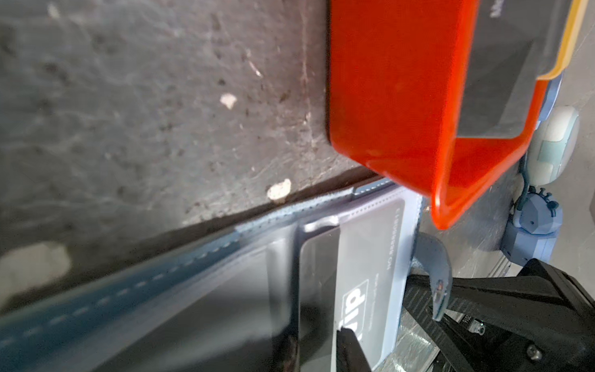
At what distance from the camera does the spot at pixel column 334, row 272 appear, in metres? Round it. 0.09 metres
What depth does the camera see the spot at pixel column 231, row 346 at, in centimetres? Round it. 8 centimetres
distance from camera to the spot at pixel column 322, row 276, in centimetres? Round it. 9 centimetres
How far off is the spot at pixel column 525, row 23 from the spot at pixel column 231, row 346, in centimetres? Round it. 11 centimetres
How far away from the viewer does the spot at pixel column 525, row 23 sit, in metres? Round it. 0.06 metres
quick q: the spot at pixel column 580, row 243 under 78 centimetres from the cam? yes
